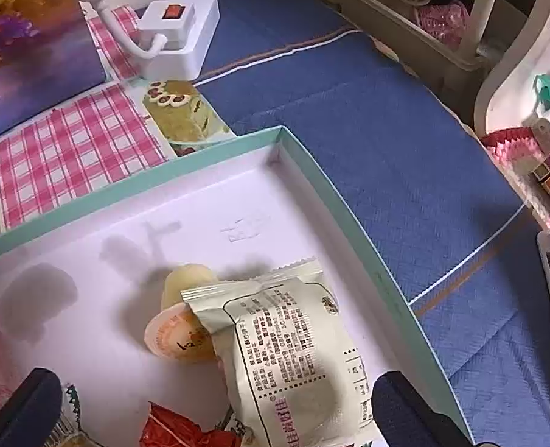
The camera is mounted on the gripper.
In this image, is point (x=370, y=43) over 20 cm away from the camera?

yes

How far does point (x=247, y=200) lie from the point of view of this shot in centimeters?

22.1 cm

How far do you reckon point (x=370, y=43) is from point (x=291, y=350) in centimeters?

30.7 cm

